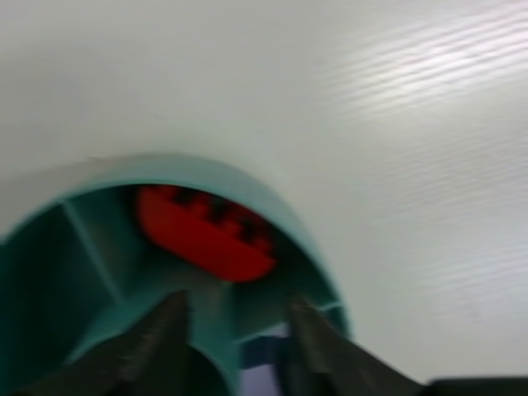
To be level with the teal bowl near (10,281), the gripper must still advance 0.04 meters.
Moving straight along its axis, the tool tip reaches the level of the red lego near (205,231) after 0.06 meters.
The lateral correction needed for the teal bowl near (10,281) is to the left.
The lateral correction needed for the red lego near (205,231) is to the left.
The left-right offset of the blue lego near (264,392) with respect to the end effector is 0.01 meters to the right.
